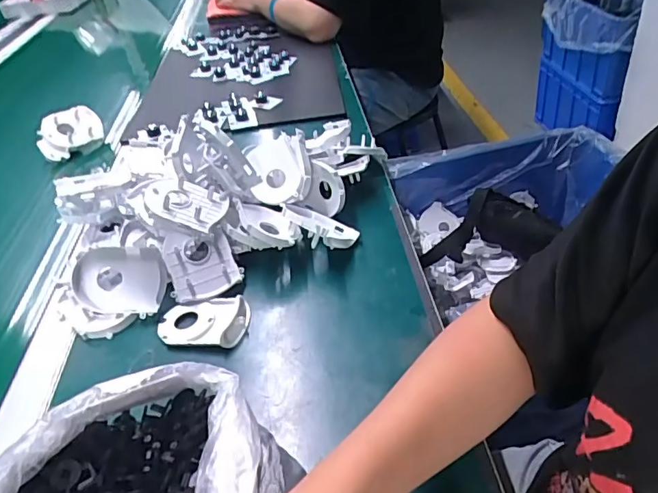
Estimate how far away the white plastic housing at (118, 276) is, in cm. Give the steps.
Edges: (69, 280), (167, 280)
Physical size ~ 9.8 cm
Apparent size = 167 - 69 = 98 px
Focal length ~ 520 px
Depth = focal length * physical size / apparent size = 520 * 9.8 / 98 = 52.0 cm
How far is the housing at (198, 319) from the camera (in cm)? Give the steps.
Edges: (156, 331), (250, 319)
Physical size ~ 9.2 cm
Apparent size = sqrt((250 - 156)**2 + (331 - 319)**2) = 95 px
Depth = focal length * physical size / apparent size = 520 * 9.2 / 95 = 50.4 cm
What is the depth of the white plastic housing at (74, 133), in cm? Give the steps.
Edges: (36, 145), (102, 123)
Physical size ~ 10.9 cm
Apparent size = sqrt((102 - 36)**2 + (145 - 123)**2) = 70 px
Depth = focal length * physical size / apparent size = 520 * 10.9 / 70 = 81.0 cm
